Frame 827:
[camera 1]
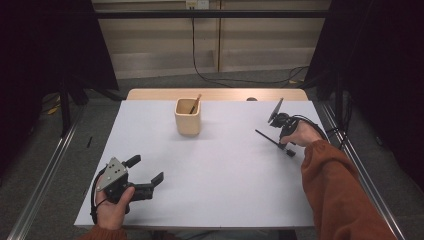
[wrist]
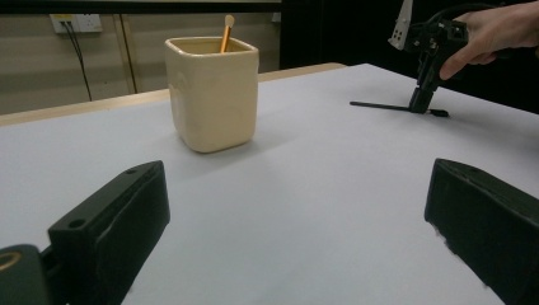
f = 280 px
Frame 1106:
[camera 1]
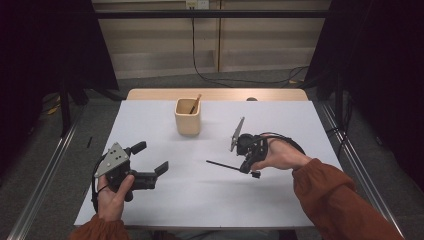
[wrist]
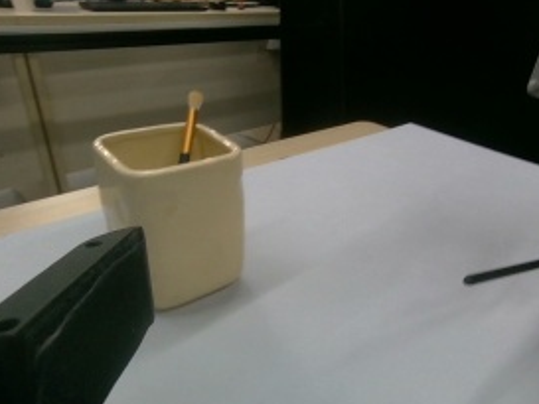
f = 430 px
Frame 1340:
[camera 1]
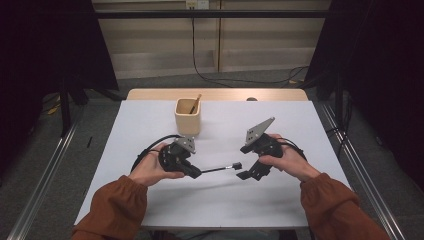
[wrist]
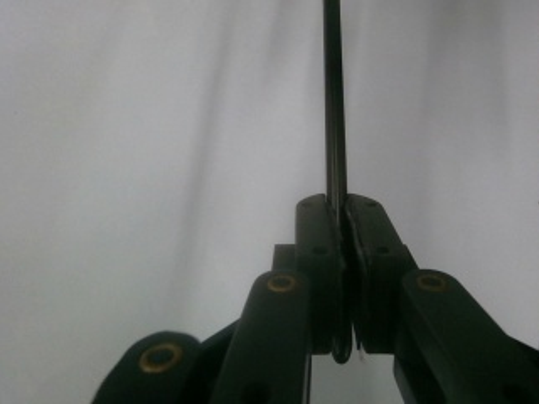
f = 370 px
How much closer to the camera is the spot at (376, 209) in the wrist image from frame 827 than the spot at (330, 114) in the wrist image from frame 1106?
1352 mm

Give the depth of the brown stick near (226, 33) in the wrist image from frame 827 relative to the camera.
319 mm

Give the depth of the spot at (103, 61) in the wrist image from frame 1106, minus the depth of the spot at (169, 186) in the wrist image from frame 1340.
1261 mm

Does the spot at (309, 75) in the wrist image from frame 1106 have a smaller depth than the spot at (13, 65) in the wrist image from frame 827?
No

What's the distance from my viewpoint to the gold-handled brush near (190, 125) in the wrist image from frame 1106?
332 mm

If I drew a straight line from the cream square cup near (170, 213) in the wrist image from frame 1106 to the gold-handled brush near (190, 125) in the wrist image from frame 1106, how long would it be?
89 mm

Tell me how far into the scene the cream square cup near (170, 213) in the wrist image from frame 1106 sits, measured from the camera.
272 mm

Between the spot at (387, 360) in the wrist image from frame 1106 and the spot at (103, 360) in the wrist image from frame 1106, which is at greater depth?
The spot at (387, 360) in the wrist image from frame 1106

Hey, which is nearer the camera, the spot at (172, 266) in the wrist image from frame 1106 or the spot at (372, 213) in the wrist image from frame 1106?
The spot at (172, 266) in the wrist image from frame 1106

